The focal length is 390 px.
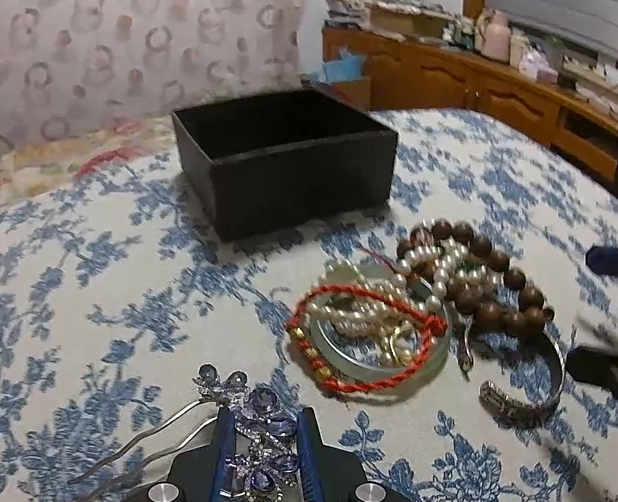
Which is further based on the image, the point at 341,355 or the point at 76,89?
the point at 76,89

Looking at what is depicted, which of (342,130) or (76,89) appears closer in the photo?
(342,130)

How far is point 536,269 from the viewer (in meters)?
0.234

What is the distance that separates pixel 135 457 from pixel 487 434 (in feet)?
0.500

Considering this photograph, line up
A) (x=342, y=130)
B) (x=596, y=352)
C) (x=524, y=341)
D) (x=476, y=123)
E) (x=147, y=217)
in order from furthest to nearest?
(x=476, y=123) > (x=342, y=130) > (x=147, y=217) > (x=524, y=341) > (x=596, y=352)

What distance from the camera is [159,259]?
0.228 metres

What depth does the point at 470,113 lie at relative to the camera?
0.500 meters

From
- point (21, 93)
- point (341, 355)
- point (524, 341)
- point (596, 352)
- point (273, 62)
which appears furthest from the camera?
point (273, 62)

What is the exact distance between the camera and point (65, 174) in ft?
3.292

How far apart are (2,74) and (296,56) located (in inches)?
63.62

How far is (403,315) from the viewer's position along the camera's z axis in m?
0.187

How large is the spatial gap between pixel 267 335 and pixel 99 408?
0.290ft

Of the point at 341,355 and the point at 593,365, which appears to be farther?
the point at 341,355

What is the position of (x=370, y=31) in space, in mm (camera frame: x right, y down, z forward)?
(352, -1191, 1814)

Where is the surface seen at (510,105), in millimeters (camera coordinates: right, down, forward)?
(773, -588, 1269)

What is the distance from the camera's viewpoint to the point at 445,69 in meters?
1.482

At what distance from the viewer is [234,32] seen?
187.4 centimetres

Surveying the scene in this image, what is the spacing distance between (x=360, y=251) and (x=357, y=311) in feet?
0.189

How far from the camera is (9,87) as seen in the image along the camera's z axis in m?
1.389

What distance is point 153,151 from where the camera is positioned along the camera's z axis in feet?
3.531

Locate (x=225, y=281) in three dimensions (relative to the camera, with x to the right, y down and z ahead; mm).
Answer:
(-47, 17, 212)

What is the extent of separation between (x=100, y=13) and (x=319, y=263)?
202.5cm

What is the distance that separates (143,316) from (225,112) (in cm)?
19.3
